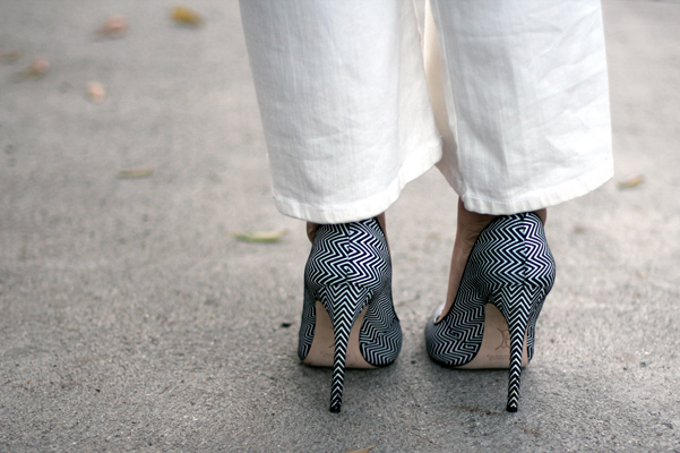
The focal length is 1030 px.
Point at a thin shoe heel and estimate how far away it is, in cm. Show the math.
Position in the image: (342, 326)
Edge pixels: (334, 411), (346, 284)
Apparent size = √((346 − 334)² + (411 − 284)²) = 128 px
Real size ≈ 10.4 cm
Distance from the camera = focal length × real size ÷ apparent size = 1030 × 10.4 ÷ 128 = 83.7 cm
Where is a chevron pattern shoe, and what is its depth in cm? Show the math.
Position in the image: (496, 302)
Edge pixels: (471, 368), (530, 212)
Apparent size = √((530 − 471)² + (368 − 212)²) = 167 px
Real size ≈ 13.8 cm
Distance from the camera = focal length × real size ÷ apparent size = 1030 × 13.8 ÷ 167 = 85.1 cm
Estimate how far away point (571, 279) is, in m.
1.100
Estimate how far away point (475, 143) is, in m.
0.802
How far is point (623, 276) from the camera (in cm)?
110.2
